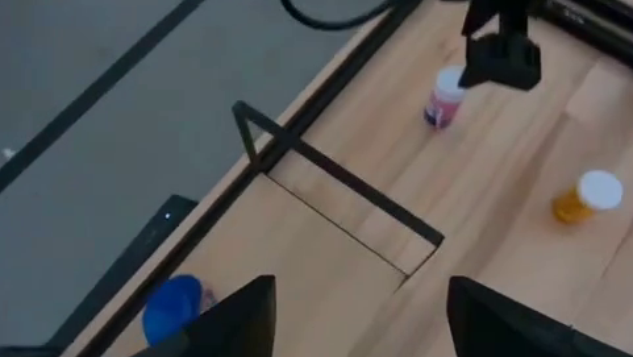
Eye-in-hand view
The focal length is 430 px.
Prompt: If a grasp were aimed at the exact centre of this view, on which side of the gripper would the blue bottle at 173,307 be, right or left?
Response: Left

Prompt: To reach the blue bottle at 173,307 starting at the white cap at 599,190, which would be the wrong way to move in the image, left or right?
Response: Right

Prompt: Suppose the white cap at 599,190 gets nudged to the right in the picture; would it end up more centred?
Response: No

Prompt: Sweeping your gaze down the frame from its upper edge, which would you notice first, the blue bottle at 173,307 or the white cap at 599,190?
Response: The white cap

